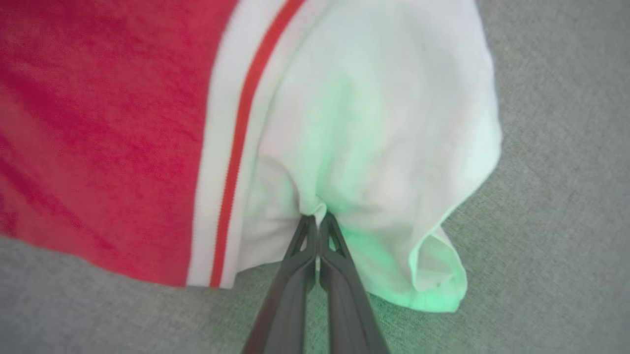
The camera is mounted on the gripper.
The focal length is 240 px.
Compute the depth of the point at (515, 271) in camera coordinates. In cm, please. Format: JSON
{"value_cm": 11.0}

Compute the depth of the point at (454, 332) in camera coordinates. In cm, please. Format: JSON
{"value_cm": 10.7}

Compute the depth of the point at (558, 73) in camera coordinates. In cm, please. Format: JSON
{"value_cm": 11.0}

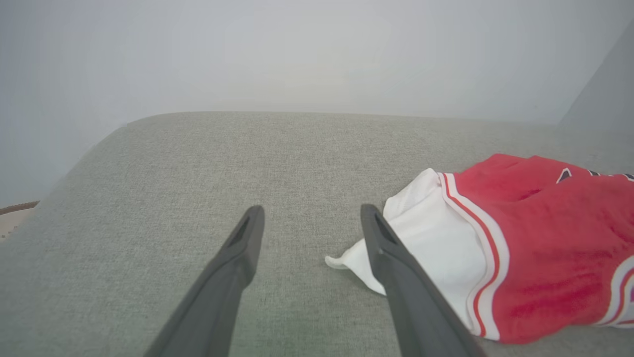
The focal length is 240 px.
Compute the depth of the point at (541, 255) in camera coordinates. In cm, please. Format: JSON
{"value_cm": 16.2}

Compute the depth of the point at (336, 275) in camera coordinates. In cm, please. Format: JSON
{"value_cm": 18.3}

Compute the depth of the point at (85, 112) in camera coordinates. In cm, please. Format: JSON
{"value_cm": 54.4}

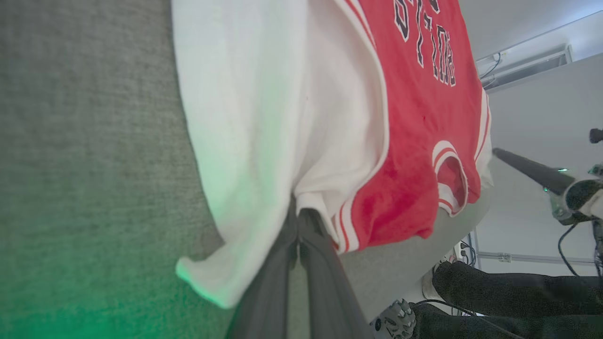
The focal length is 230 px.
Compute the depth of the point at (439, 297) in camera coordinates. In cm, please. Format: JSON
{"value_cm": 84.6}

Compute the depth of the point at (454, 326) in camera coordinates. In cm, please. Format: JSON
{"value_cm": 51.5}

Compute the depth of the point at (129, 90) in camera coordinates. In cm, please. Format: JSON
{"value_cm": 6.6}

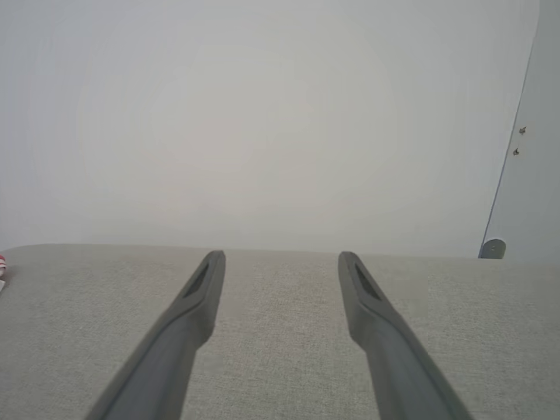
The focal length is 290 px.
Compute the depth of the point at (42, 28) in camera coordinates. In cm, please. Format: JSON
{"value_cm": 55.2}

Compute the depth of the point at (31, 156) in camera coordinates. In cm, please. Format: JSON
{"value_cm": 66.2}

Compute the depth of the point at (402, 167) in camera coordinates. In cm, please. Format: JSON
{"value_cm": 51.7}

